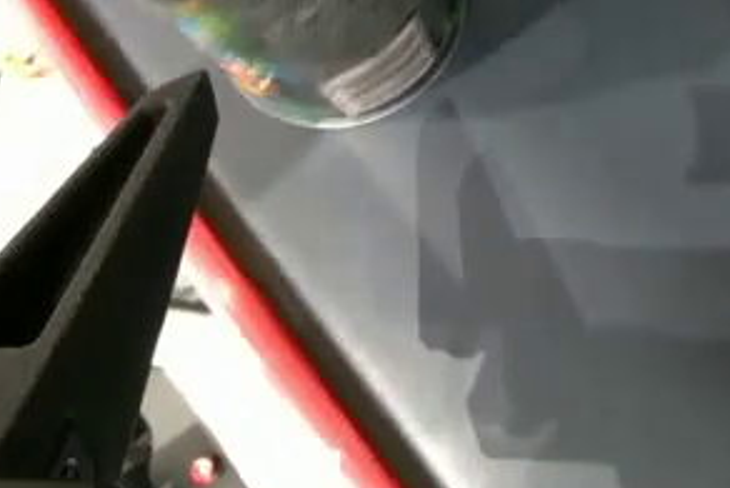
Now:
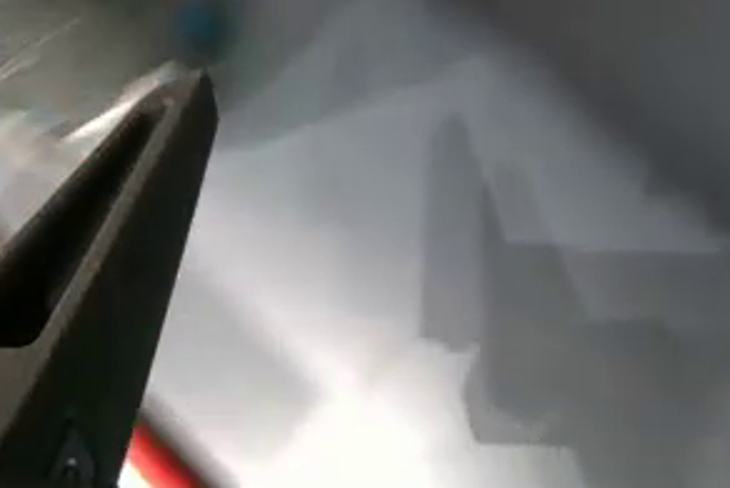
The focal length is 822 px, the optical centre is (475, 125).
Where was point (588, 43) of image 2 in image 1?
out of view
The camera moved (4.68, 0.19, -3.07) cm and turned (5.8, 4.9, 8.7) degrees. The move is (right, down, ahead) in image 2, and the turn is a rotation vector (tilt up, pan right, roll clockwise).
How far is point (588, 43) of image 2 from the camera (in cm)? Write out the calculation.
Same point in image 1: out of view, so can't triangulate
Depth by eye ≈ 26.4 cm
